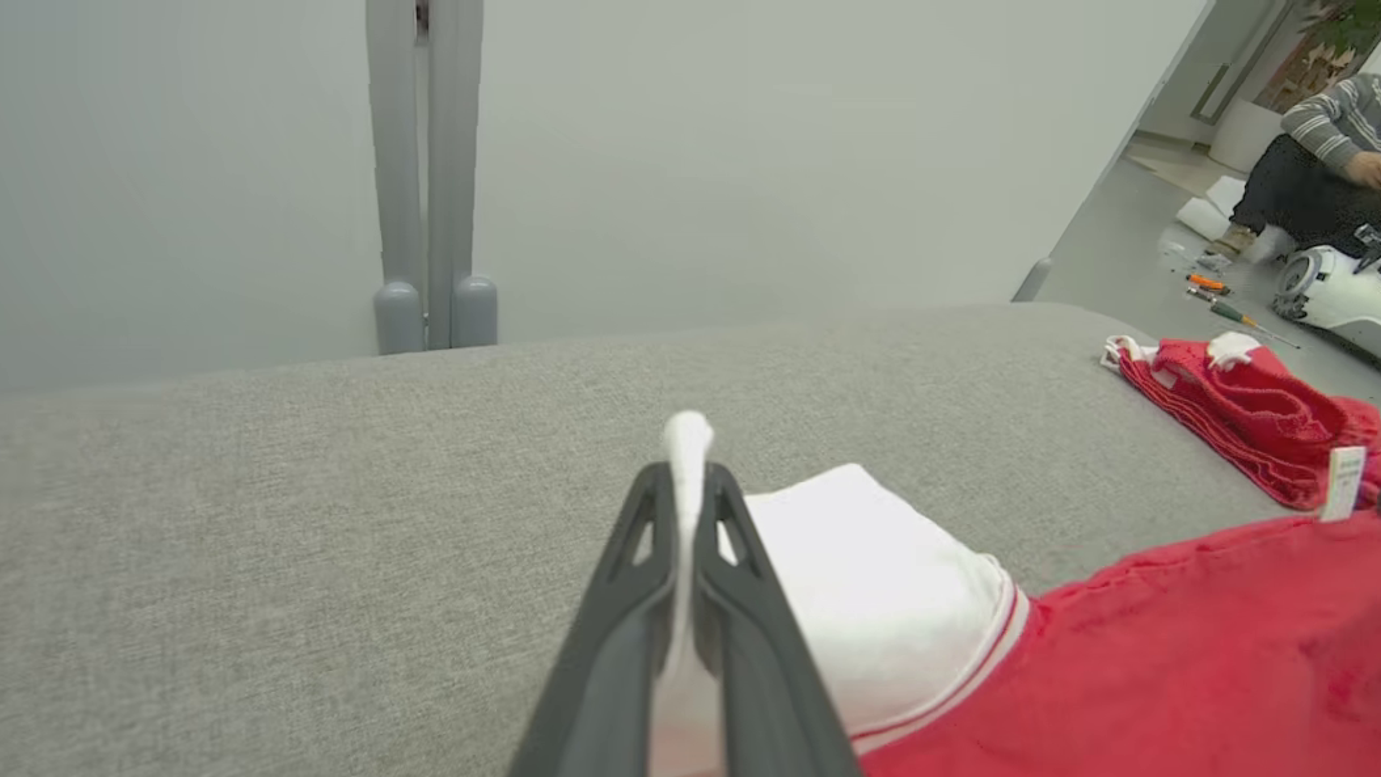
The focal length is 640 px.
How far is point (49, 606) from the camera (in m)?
0.169
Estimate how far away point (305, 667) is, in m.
0.172
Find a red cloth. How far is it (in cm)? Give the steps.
Pixel: (1249, 408)
Edge pixels: (1232, 463), (1298, 380)
Size in pixels = sqrt((1298 - 1232)^2 + (463 - 380)^2) = 106 px
True size: about 6.8 cm
Depth = focal length * true size / size in pixels = 640 * 6.8 / 106 = 41.1 cm
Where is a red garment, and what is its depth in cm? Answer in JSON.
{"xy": [1208, 742], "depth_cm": 21.4}
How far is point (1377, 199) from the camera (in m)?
2.365
